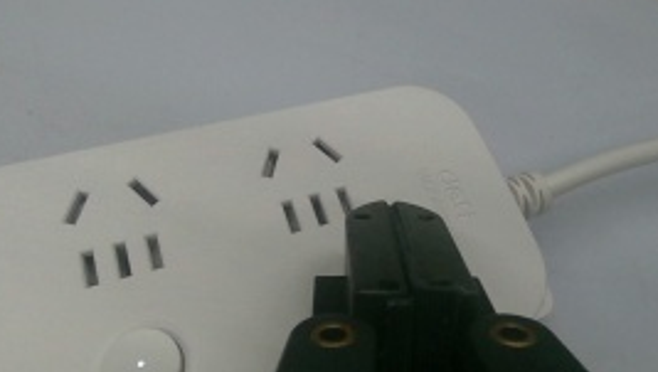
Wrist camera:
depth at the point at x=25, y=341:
0.099 m
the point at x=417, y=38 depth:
0.198 m
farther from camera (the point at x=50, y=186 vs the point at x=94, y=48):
the point at x=94, y=48
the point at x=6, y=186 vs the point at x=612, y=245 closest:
the point at x=6, y=186
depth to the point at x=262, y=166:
0.124 m
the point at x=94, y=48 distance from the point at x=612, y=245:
0.176 m
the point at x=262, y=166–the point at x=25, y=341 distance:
0.059 m
